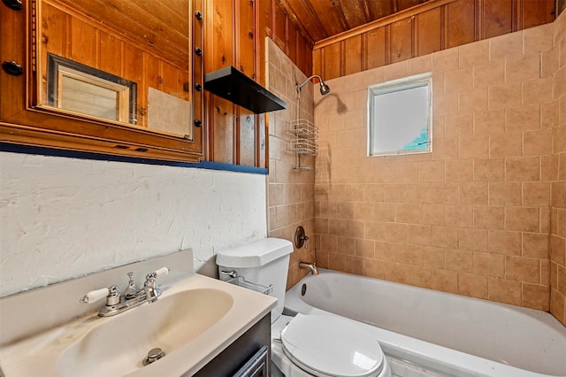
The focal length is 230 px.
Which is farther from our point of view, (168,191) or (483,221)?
(483,221)

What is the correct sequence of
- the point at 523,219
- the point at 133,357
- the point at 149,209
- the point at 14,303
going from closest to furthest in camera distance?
the point at 14,303 → the point at 133,357 → the point at 149,209 → the point at 523,219

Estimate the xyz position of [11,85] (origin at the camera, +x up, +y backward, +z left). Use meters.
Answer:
(0.26, -0.60, 0.69)

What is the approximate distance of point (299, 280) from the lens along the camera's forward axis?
1945 mm

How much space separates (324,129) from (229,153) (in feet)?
3.96

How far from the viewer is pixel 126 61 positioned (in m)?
0.85

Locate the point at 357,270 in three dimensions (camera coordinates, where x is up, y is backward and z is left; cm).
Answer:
(-73, -211, -67)

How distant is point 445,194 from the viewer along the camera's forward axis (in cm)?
177

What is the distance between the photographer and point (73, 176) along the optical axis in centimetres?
72

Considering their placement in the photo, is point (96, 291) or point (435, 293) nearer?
point (96, 291)

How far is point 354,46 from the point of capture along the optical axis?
82.6 inches

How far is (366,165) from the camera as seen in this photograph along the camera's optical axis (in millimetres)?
2051

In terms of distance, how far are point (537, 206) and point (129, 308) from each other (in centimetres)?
229

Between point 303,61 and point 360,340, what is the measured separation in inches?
83.6

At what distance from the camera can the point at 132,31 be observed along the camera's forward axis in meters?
0.87

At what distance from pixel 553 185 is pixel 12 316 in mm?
2550

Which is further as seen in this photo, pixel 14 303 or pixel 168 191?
pixel 168 191

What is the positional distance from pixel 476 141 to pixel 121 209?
215cm

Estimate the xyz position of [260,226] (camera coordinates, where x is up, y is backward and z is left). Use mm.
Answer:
(-248, -1513, 145)

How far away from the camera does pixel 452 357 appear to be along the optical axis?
1.05m

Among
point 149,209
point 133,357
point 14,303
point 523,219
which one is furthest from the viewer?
point 523,219

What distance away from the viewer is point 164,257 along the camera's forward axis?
95 centimetres

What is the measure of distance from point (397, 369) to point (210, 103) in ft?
5.19
